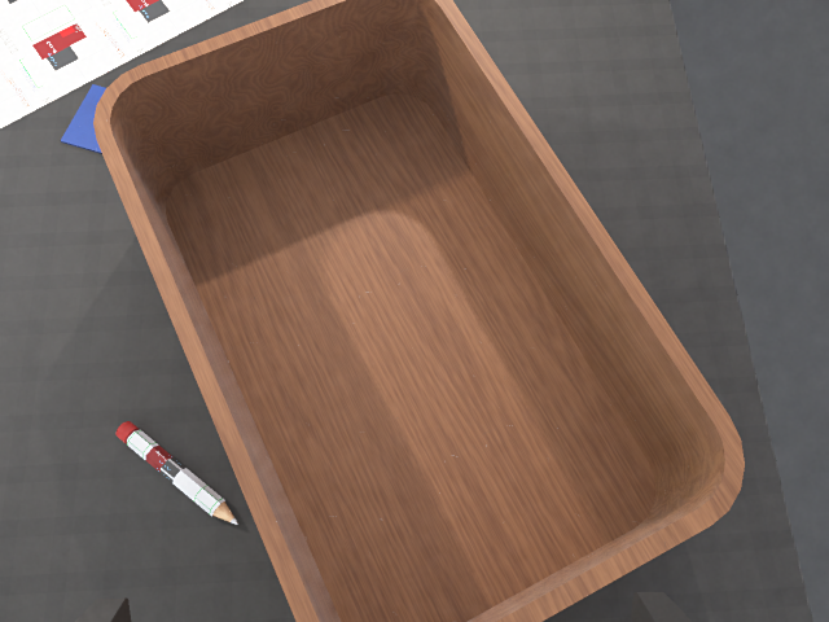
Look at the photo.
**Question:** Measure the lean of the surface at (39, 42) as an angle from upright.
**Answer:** Roughly 90°

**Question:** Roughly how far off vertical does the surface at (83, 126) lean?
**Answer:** Roughly 90°

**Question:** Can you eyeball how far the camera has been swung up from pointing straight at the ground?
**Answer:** Roughly 21°

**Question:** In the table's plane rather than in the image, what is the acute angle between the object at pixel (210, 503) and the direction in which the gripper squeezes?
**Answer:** Roughly 38°

